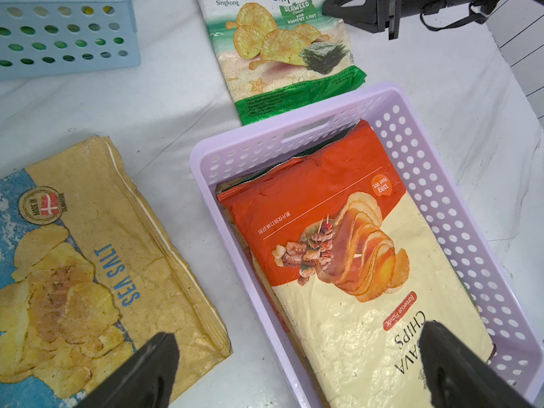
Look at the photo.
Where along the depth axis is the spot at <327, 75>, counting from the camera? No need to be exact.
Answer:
34 centimeters
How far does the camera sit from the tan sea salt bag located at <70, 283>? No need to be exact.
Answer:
20 centimeters
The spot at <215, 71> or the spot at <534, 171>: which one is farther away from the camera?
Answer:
the spot at <534, 171>
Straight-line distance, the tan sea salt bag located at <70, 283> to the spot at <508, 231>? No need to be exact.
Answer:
59 centimeters
